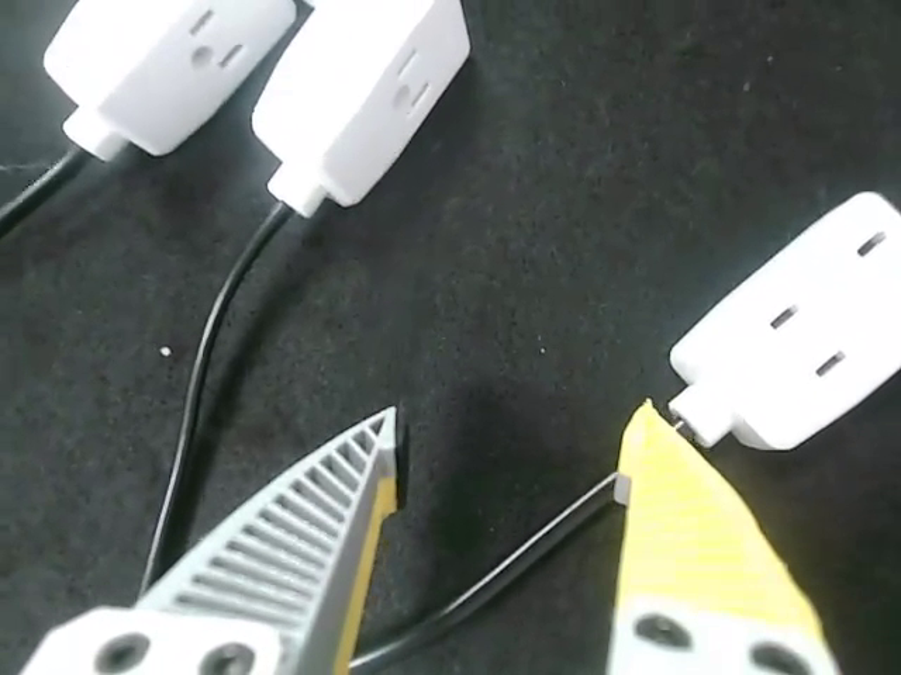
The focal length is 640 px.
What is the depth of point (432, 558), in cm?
14.1
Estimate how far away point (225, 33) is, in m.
0.142
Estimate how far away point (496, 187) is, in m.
0.150
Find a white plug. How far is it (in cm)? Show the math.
Pixel: (803, 341)
Edges: (755, 275), (860, 401)
Apparent size = √((860 - 755)² + (401 - 275)²) = 164 px
True size ≈ 3.1 cm
Distance = focal length · true size / apparent size = 640 · 3.1 / 164 = 12.1 cm
